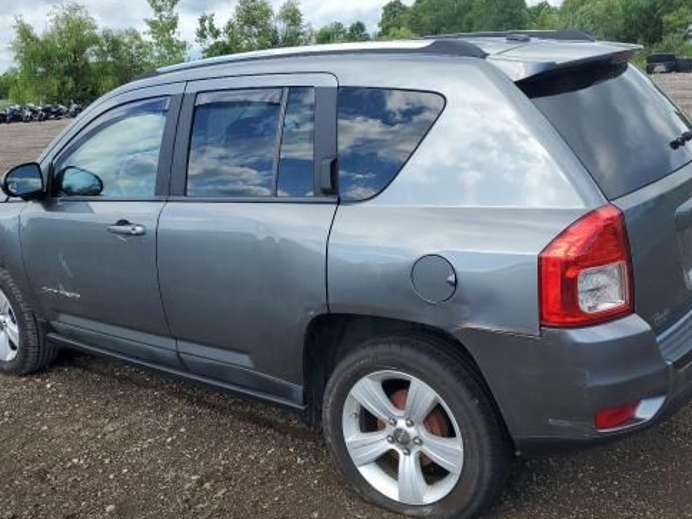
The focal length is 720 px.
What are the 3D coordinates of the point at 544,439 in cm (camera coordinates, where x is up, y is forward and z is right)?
(-62, 247, 68)

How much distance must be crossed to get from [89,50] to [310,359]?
6852 centimetres

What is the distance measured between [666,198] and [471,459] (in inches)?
46.0

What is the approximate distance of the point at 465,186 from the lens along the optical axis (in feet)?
8.20

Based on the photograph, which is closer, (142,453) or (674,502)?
(674,502)

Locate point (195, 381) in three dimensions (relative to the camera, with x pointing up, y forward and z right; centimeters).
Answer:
(-58, 344, -72)

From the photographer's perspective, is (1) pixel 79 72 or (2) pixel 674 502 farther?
(1) pixel 79 72

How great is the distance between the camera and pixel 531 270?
230cm

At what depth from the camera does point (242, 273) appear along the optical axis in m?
2.99

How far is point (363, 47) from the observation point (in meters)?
2.99

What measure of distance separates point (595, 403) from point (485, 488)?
55 cm

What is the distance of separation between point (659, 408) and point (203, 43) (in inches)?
2572

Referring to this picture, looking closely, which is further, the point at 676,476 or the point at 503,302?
the point at 676,476

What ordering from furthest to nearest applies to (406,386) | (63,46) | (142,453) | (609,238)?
(63,46) → (142,453) → (406,386) → (609,238)

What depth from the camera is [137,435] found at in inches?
144

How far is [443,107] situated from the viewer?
2.61 meters

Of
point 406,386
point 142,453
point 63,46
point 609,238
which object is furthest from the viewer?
point 63,46

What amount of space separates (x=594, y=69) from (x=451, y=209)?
88 centimetres

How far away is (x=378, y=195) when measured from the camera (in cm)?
268

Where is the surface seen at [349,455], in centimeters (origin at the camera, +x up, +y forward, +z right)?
(-80, 291, 1)

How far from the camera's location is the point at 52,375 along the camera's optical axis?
14.6 ft

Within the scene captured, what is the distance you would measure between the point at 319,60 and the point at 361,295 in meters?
1.04

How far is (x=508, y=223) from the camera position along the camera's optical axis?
2.38 m
